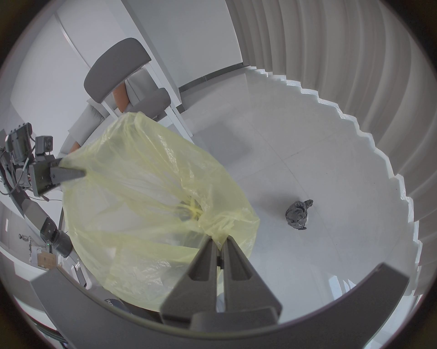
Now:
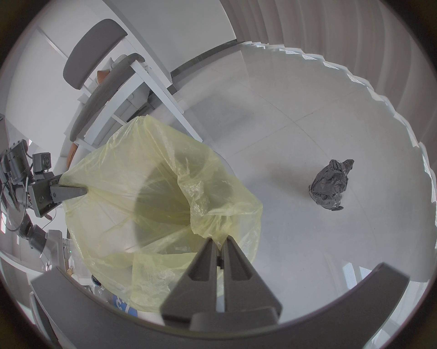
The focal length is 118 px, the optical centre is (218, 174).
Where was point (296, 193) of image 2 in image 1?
[277, 215]
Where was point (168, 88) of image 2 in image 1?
[177, 107]
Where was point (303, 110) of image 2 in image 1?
[291, 150]
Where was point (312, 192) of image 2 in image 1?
[286, 217]
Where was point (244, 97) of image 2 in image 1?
[245, 131]
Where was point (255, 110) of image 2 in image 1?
[253, 146]
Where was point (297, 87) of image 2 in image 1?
[290, 126]
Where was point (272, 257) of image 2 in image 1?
[257, 258]
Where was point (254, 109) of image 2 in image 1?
[252, 145]
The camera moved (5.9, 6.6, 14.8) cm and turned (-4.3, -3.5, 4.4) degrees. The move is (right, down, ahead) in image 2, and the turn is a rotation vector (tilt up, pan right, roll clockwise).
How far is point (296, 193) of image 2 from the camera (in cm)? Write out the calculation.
Same point in image 1: (277, 215)
Lens distortion: too large to triangulate
Depth by eye ≈ 31.8 cm
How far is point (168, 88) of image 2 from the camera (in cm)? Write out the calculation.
Same point in image 1: (177, 107)
Lens distortion: too large to triangulate
Depth by eye ≈ 95.1 cm
